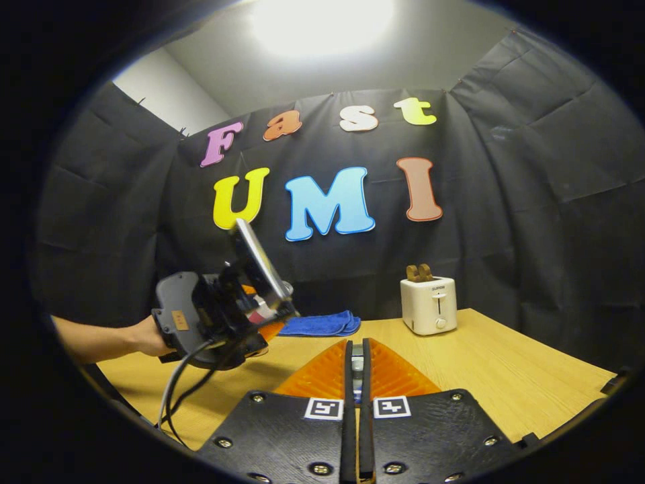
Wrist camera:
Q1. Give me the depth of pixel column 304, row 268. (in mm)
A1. 798

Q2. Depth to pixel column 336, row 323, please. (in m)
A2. 0.644

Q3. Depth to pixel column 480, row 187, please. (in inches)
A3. 26.2

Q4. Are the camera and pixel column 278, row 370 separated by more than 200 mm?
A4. yes

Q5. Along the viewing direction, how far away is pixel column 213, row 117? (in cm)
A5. 139.8

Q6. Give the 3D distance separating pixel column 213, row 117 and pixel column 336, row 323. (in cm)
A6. 198.3

